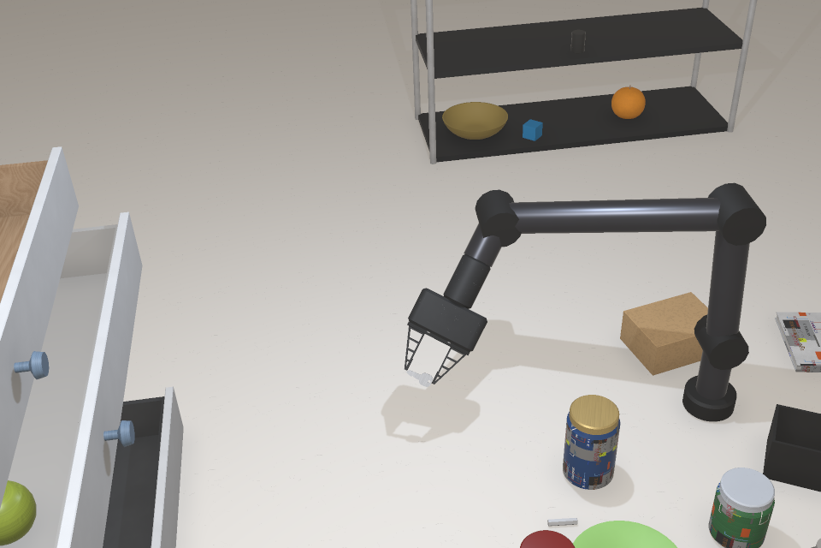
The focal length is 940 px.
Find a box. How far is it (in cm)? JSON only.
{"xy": [664, 332], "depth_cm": 156.1}
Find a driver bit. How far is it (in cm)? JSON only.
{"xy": [563, 521], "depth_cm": 132.3}
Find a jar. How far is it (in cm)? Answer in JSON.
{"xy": [741, 509], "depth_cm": 123.0}
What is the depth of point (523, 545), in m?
1.16
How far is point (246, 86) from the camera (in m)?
2.56
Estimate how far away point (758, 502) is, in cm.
122.7
